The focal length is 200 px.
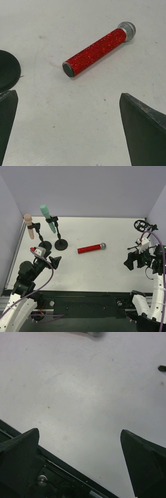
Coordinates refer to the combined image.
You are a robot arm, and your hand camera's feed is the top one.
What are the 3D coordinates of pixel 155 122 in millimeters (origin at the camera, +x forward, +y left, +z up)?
(92, -32, -17)

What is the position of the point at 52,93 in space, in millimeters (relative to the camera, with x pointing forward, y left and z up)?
(425, 63, -22)

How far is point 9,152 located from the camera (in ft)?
1.14

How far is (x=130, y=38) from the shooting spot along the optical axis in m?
0.53

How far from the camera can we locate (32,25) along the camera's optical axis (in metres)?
0.53

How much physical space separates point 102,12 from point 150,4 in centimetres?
19.1

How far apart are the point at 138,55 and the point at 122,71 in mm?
78

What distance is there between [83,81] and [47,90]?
82 mm

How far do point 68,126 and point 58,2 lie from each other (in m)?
0.39

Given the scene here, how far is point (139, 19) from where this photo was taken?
24.56 inches

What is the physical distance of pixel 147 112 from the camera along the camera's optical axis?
10.6cm

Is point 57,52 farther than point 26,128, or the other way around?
point 57,52

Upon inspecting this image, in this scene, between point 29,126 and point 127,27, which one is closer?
point 29,126

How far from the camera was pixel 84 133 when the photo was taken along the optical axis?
0.39 meters

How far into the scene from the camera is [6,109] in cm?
12.7

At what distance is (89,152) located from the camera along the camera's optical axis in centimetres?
37.3

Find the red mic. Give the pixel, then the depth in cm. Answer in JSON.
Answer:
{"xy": [98, 49], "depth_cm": 47.2}

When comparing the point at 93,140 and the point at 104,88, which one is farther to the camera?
the point at 104,88
